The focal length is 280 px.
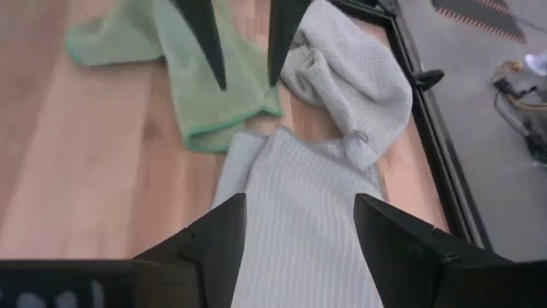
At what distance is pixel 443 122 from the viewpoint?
201.8cm

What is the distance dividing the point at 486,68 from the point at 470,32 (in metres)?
0.480

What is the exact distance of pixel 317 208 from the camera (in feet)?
1.054

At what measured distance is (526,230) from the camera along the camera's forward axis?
1826 millimetres

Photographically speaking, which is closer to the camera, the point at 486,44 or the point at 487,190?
the point at 487,190

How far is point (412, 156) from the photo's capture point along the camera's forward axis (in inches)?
16.41

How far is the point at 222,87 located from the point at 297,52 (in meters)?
0.243

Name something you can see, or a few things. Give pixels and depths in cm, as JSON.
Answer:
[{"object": "grey cloth", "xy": [299, 231], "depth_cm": 30.2}]

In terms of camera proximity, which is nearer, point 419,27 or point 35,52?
point 35,52

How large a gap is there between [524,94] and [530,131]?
39.1 cm

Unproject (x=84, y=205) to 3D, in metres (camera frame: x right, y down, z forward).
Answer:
(-0.165, 0.043, 0.238)

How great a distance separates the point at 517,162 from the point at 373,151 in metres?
2.503

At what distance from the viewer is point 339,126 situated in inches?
13.98

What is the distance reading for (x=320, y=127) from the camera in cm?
37.5

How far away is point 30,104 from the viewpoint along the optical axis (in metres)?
0.255

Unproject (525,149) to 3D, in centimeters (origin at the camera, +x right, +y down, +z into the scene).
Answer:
(206.7, -5.5, 226.3)

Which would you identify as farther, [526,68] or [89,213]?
[526,68]

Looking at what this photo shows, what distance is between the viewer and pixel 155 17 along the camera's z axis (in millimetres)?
285
